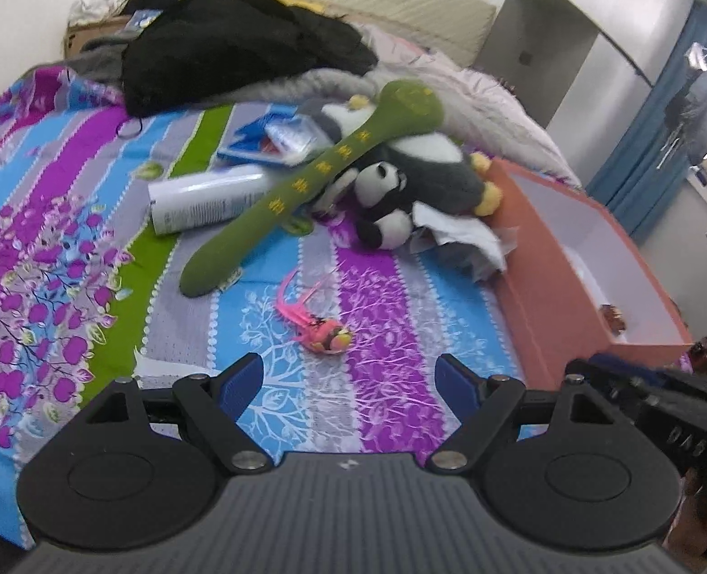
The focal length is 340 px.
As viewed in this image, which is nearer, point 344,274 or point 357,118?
point 344,274

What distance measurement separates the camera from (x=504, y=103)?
111.4 cm

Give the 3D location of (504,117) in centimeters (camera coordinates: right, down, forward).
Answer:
(48.9, -54.2, 91.6)

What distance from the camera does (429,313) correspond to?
36.7cm

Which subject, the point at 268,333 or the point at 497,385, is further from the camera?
the point at 268,333

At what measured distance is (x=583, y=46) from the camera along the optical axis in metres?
1.240

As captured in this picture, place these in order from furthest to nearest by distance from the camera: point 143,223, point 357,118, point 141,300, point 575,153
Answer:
point 575,153 → point 357,118 → point 143,223 → point 141,300

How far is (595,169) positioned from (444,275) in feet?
7.927

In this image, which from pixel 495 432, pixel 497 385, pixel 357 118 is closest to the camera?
pixel 495 432

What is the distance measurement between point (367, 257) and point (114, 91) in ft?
1.955

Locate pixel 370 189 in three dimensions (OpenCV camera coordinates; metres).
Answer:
(0.020, -0.116, 0.392)

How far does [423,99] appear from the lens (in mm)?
432

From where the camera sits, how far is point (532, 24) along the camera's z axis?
1452 mm

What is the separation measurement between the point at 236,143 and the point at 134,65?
1.090 feet

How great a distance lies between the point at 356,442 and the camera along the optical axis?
9.81 inches

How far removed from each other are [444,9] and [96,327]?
2.134m

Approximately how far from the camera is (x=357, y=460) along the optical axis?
0.061 metres

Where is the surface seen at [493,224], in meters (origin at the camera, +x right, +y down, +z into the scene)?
(0.201, -0.089, 0.453)

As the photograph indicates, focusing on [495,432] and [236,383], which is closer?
[495,432]

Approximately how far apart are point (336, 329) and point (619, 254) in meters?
0.566

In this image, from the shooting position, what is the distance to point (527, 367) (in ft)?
1.141

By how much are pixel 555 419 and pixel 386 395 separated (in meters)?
0.224

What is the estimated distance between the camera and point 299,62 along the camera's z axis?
21.27 inches
